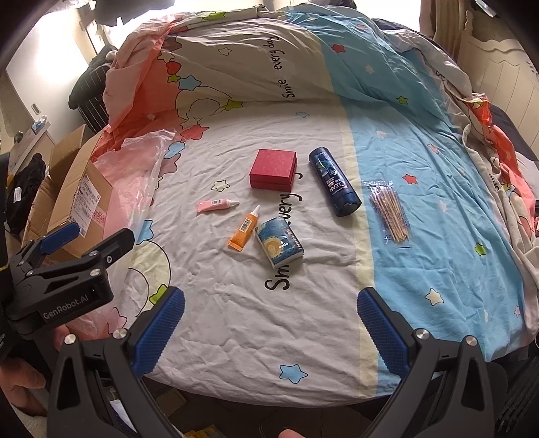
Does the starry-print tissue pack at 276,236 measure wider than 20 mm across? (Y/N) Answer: Y
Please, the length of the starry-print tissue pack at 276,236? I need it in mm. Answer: About 66 mm, I think.
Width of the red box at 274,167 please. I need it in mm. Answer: Something like 72 mm.
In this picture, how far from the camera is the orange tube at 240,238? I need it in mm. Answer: I'd estimate 305 mm.
